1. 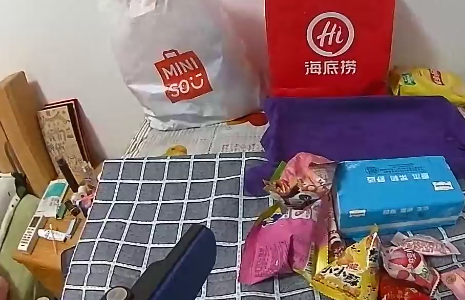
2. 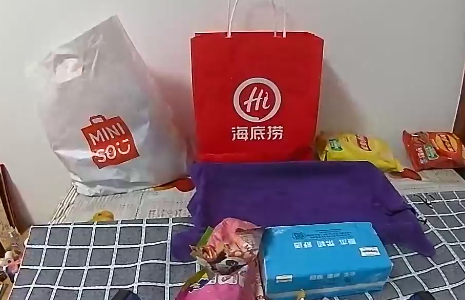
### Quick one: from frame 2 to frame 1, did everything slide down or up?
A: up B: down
A

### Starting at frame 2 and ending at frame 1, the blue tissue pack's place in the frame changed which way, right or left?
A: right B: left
A

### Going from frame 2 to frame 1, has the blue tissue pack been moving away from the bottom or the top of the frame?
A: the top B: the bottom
B

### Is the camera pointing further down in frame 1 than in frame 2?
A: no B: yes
B

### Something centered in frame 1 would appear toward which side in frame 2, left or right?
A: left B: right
A

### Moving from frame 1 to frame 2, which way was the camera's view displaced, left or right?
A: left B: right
B

